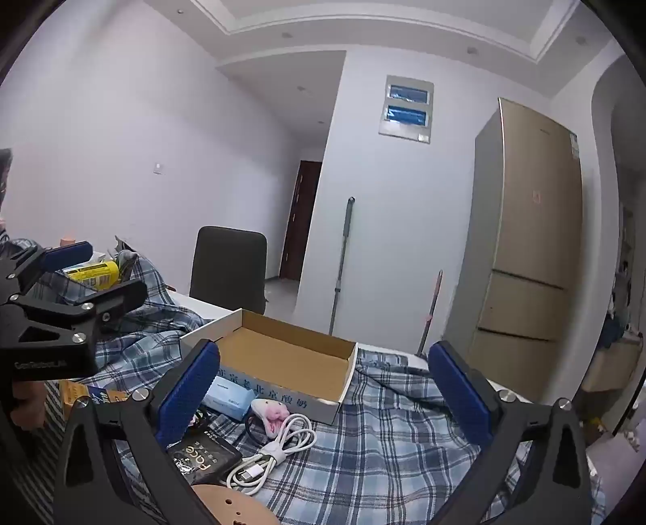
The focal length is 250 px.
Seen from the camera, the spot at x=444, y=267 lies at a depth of 1.3 m.
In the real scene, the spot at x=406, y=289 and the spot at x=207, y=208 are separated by 2.0 m, point to point.
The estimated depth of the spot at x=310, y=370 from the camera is 0.4 m.
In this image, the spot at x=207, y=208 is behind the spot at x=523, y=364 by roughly 1.5 m.
